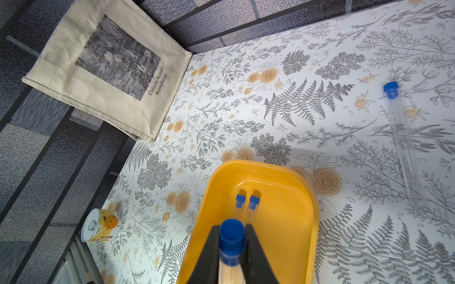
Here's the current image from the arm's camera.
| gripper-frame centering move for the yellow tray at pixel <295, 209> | right: 97 millimetres and down: 102 millimetres |
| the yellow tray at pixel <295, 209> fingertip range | 180 millimetres |
